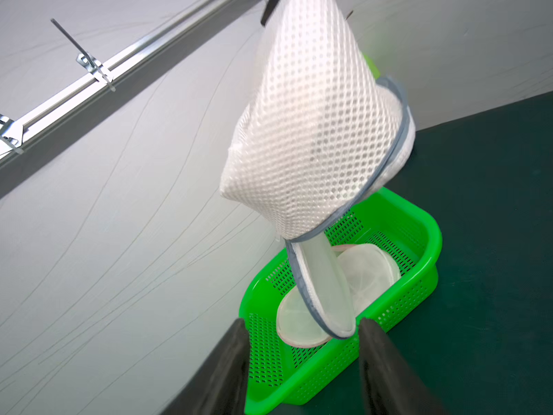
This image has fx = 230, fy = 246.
- required lateral move for the green basket at pixel (433, 251): Right
- TCP to the green basket at pixel (433, 251) along tool axis: 16.3 cm
